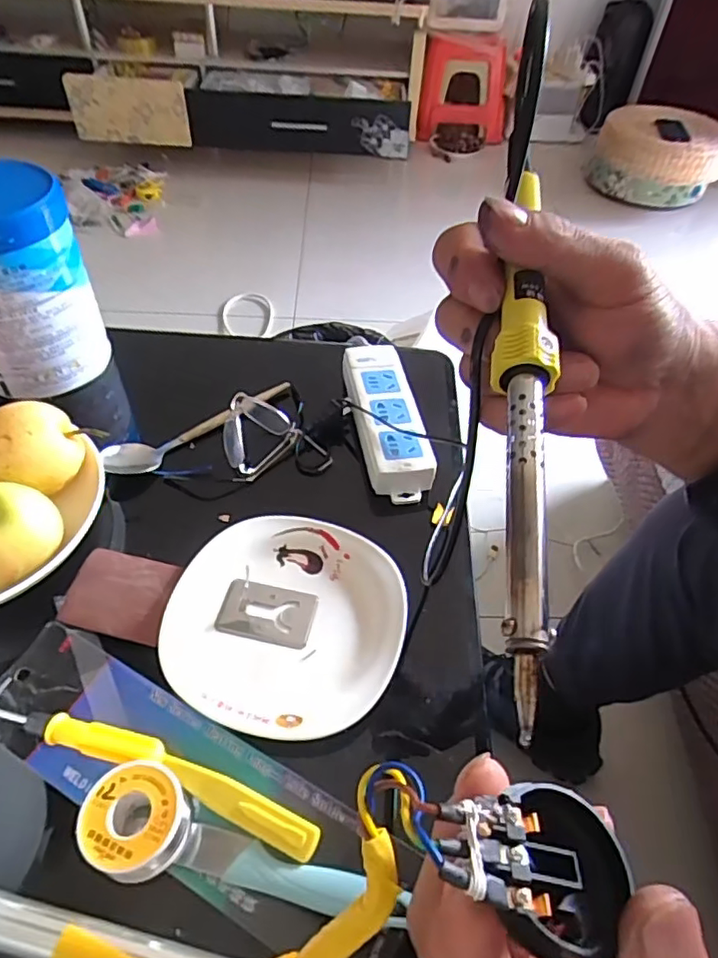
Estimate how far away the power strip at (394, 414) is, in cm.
57.1
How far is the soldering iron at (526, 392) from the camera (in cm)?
21.0
